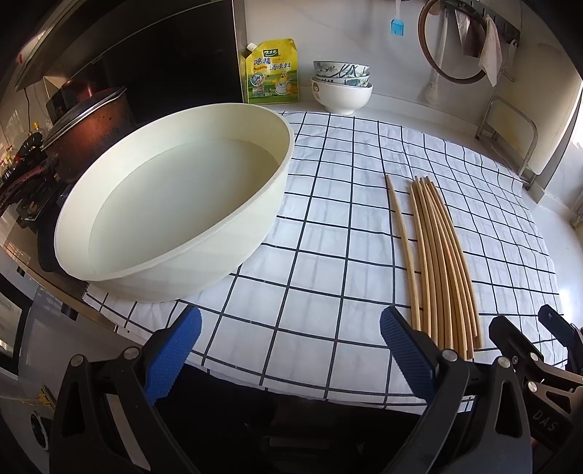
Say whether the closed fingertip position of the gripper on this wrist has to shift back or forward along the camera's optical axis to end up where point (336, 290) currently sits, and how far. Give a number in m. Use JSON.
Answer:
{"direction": "forward", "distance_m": 0.055}

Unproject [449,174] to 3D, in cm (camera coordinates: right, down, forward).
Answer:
(26.9, -11.8, 29.6)

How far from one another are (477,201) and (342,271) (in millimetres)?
273

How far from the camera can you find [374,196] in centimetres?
25.5

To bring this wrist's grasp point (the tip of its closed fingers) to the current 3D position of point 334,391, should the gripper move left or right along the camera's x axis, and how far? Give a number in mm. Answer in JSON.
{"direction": "right", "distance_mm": 31}

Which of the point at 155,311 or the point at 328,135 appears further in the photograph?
the point at 328,135

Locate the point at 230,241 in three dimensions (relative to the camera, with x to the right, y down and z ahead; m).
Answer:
(-0.040, -0.002, 0.144)

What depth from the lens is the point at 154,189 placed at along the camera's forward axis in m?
0.240

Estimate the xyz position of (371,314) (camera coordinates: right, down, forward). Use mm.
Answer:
(67, 58, 170)

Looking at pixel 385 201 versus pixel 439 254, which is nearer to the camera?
pixel 439 254

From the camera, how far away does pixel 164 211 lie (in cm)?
21.4

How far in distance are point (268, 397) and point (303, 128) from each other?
1.282ft

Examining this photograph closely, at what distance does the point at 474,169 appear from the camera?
0.309 m

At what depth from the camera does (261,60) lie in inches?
15.47

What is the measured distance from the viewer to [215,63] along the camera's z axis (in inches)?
14.00

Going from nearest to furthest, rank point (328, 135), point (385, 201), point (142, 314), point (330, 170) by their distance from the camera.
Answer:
1. point (142, 314)
2. point (385, 201)
3. point (330, 170)
4. point (328, 135)

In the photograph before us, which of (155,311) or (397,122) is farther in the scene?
(397,122)

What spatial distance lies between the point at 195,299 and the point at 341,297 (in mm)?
126

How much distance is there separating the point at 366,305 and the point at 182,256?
145mm

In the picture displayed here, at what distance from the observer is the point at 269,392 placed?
0.135 meters

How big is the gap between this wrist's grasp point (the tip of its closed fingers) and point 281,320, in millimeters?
47

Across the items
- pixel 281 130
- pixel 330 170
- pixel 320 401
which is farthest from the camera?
pixel 330 170

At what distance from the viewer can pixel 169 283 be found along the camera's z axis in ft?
0.442

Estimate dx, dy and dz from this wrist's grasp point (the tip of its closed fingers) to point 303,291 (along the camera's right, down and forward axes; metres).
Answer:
(0.011, 0.004, 0.055)

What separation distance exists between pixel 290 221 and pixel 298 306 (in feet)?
0.308

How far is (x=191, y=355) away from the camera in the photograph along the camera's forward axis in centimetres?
14.8

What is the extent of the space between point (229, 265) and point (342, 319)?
0.324 ft
